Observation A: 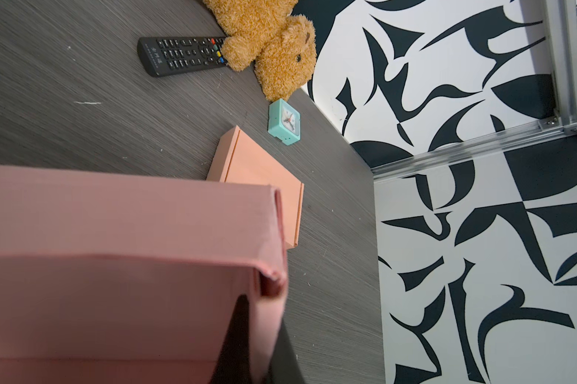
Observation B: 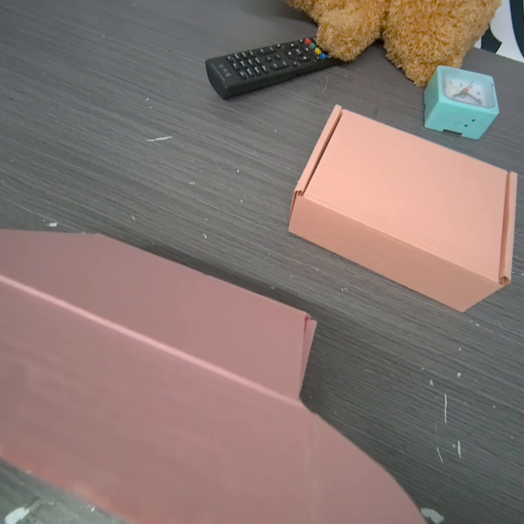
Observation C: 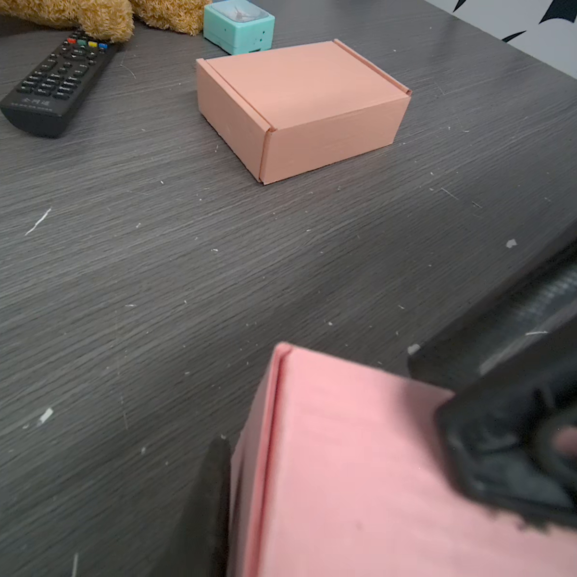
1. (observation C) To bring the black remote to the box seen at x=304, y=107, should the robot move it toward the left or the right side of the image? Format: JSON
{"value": "right"}
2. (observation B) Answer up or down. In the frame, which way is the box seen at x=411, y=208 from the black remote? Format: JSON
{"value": "down"}
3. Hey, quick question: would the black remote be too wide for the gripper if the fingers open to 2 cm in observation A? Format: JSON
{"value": true}
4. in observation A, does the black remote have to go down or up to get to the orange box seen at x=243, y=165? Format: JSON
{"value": "down"}
